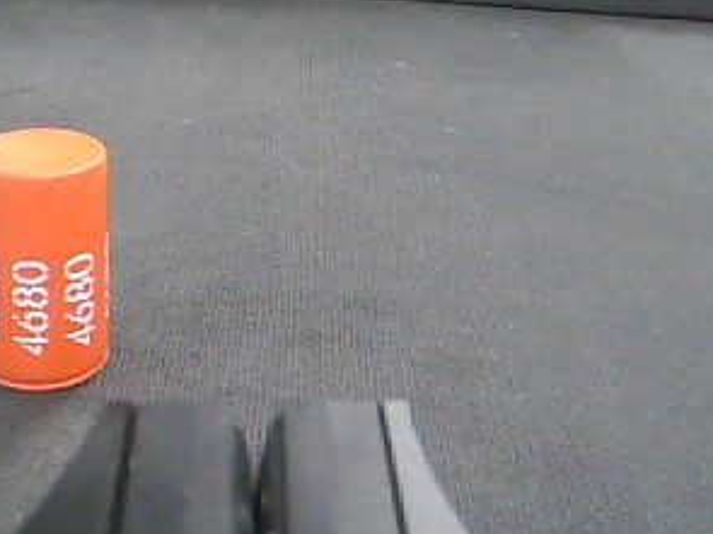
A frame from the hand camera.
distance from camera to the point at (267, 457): 0.104 m
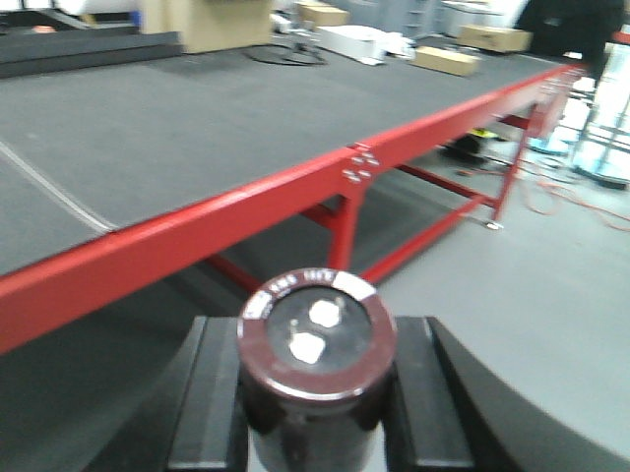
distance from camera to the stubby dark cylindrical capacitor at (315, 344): 0.098 m
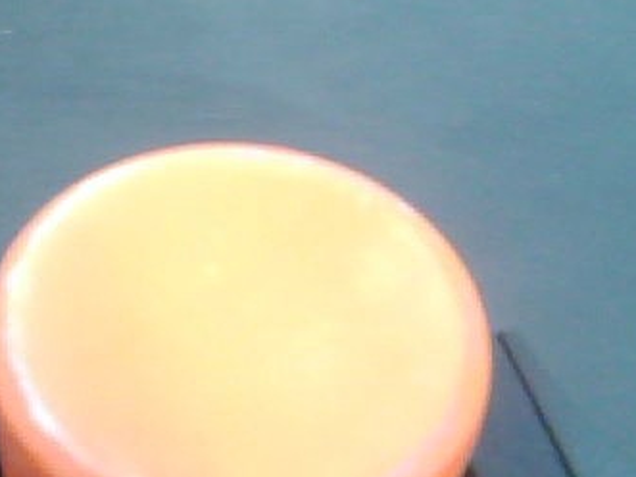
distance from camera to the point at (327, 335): 0.093 m
